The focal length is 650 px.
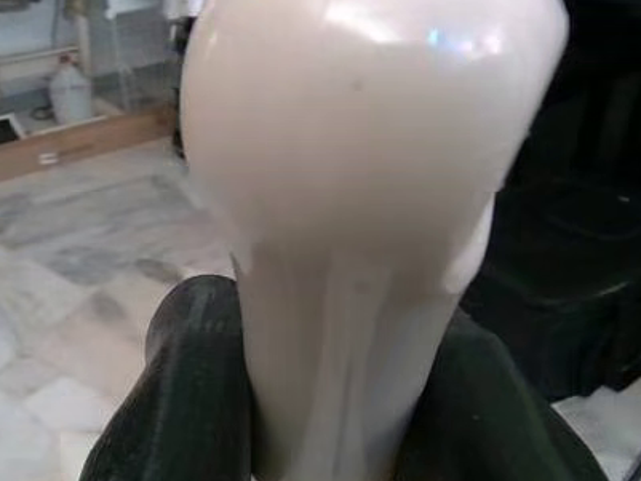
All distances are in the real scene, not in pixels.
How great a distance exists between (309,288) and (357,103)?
0.056ft

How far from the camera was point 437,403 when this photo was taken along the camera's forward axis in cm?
7.2

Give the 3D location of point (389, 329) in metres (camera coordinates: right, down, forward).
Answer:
(0.006, 0.009, 0.062)

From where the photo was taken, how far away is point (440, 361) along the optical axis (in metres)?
0.077

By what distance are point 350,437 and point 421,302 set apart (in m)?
0.021

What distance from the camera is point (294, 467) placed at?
3.10 inches

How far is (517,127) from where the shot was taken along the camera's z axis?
62 mm

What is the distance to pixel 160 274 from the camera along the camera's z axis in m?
1.518

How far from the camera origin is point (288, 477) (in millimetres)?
81

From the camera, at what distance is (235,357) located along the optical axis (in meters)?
0.074

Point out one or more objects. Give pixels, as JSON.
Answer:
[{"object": "pale broom handle", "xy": [370, 127]}]

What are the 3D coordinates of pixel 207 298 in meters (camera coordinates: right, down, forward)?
(-0.015, 0.008, 0.085)

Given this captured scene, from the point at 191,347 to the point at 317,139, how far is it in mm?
29

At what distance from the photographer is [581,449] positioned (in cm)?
6.6
